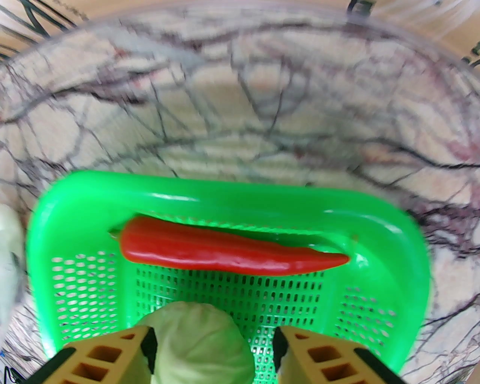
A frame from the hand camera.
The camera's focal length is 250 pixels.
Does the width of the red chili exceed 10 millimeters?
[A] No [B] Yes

[B]

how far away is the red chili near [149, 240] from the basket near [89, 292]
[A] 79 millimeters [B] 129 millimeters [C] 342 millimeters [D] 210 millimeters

[A]

